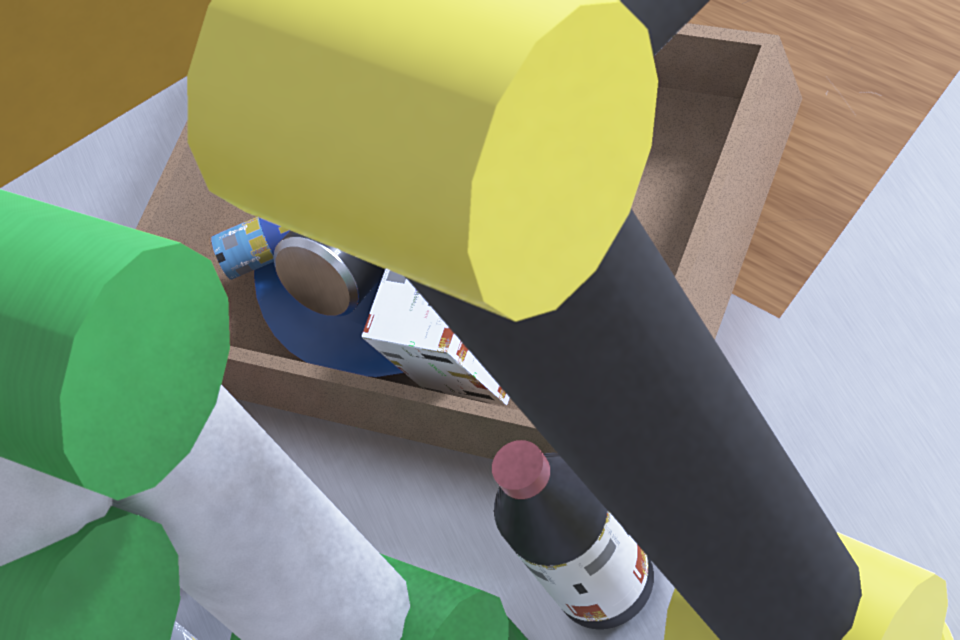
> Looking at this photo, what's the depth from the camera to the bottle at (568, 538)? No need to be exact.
~1.3 metres
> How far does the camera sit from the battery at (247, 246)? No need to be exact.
~1.5 metres
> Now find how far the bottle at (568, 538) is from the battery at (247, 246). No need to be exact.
~0.4 metres
